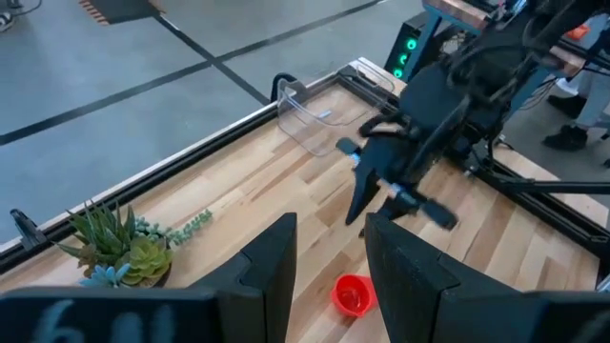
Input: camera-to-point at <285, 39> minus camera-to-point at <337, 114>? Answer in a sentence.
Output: The point at <285, 39> is 181.9 cm farther back.
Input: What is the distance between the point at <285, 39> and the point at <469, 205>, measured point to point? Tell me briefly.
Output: Approximately 233.5 cm.
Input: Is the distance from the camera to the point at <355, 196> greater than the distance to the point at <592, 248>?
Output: nope
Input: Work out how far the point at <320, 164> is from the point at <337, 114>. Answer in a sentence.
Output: That's roughly 18.0 cm.
